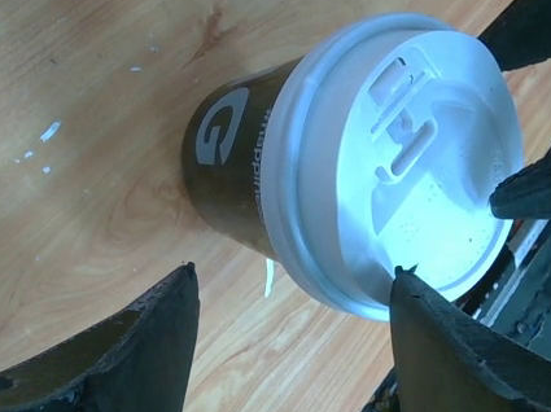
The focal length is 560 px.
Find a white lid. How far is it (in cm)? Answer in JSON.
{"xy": [393, 134], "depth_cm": 14.6}
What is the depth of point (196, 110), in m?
0.222
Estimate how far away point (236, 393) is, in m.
0.253
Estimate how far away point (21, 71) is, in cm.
18.4
